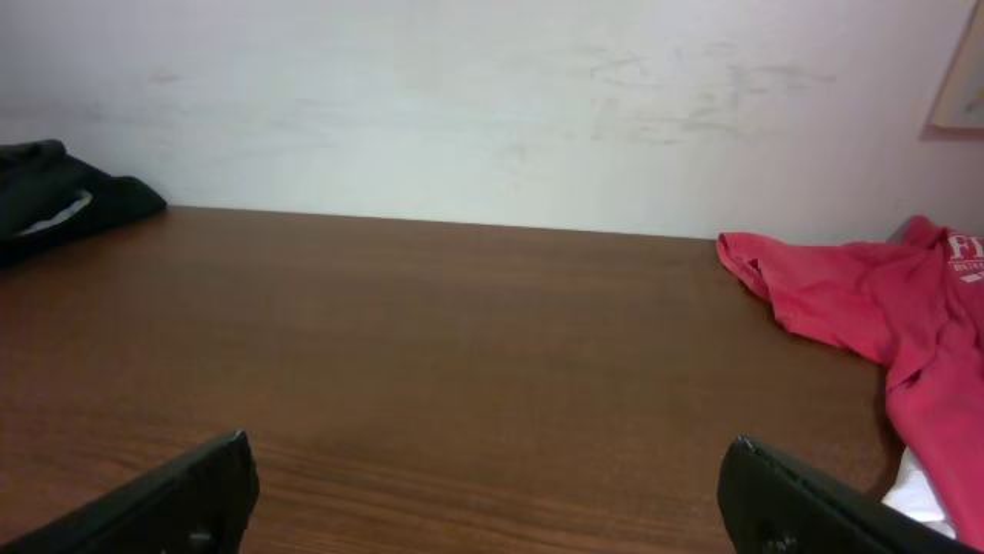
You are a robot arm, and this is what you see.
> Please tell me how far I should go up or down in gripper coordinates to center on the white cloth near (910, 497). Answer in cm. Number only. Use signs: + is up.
-16.1
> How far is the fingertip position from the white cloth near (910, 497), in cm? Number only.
31.8
